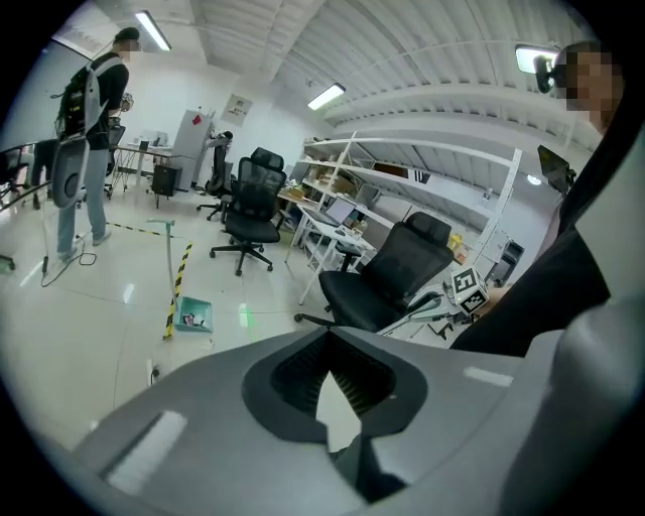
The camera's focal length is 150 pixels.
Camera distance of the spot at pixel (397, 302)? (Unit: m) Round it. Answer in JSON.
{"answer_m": 1.1}

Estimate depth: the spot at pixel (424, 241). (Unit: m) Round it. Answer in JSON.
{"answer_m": 1.0}

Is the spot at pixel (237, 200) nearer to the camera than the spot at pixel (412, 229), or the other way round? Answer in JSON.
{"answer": "spot at pixel (412, 229)"}

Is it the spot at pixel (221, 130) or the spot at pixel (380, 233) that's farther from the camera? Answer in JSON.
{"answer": "spot at pixel (380, 233)"}

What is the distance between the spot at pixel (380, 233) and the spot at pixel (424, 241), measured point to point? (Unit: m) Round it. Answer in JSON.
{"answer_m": 2.3}

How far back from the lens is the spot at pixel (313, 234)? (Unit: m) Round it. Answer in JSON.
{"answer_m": 2.7}

